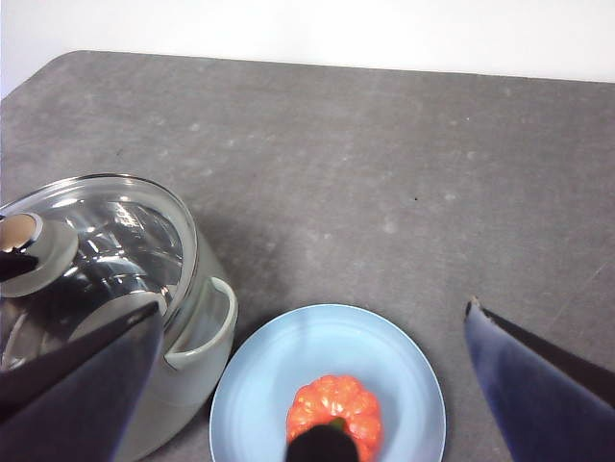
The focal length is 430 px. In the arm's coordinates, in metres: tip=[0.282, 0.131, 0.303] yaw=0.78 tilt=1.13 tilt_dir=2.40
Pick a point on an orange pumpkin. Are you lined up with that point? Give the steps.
Orange pumpkin: pixel (330, 398)
Going straight down, the gripper lands at: (332, 445)
Offset right in the picture ≈ -0.006 m
Offset up in the picture ≈ 0.066 m
Picture right, in the arm's axes = (cos(yaw), sin(yaw)) = (cos(0.78), sin(0.78)) = (0.711, 0.703)
Picture up, in the arm's axes = (-sin(yaw), cos(yaw)) = (-0.703, 0.711)
Move = offset right × picture right + offset up × picture up = -0.006 × (0.711, 0.703) + 0.066 × (-0.703, 0.711) = (-0.051, 0.043) m
Target = tip + move = (0.282, 0.131) + (-0.051, 0.043) = (0.231, 0.174) m
Length of the move = √((-0.051)² + 0.043²) = 0.067 m
Lined up (within 0.02 m)? 0.067 ≥ 0.02, so no
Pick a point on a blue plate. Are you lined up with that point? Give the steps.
Blue plate: pixel (310, 342)
Going straight down, the gripper lands at: (332, 445)
Offset right in the picture ≈ -0.026 m
Offset up in the picture ≈ 0.143 m
Picture right, in the arm's axes = (cos(yaw), sin(yaw)) = (cos(0.78), sin(0.78)) = (0.711, 0.703)
Picture up, in the arm's axes = (-sin(yaw), cos(yaw)) = (-0.703, 0.711)
Move = offset right × picture right + offset up × picture up = -0.026 × (0.711, 0.703) + 0.143 × (-0.703, 0.711) = (-0.119, 0.083) m
Target = tip + move = (0.282, 0.131) + (-0.119, 0.083) = (0.163, 0.214) m
Length of the move = √((-0.119)² + 0.083²) = 0.145 m
Lined up (within 0.02 m)? 0.145 ≥ 0.02, so no
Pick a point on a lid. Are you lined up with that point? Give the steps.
Lid: pixel (97, 245)
Going straight down, the gripper lands at: (332, 445)
Offset right in the picture ≈ -0.237 m
Offset up in the picture ≈ 0.216 m
Picture right, in the arm's axes = (cos(yaw), sin(yaw)) = (cos(0.78), sin(0.78)) = (0.711, 0.703)
Picture up, in the arm's axes = (-sin(yaw), cos(yaw)) = (-0.703, 0.711)
Move = offset right × picture right + offset up × picture up = -0.237 × (0.711, 0.703) + 0.216 × (-0.703, 0.711) = (-0.320, -0.013) m
Target = tip + move = (0.282, 0.131) + (-0.320, -0.013) = (-0.038, 0.118) m
Length of the move = √((-0.320)² + (-0.013)²) = 0.320 m
Lined up (within 0.02 m)? 0.320 ≥ 0.02, so no
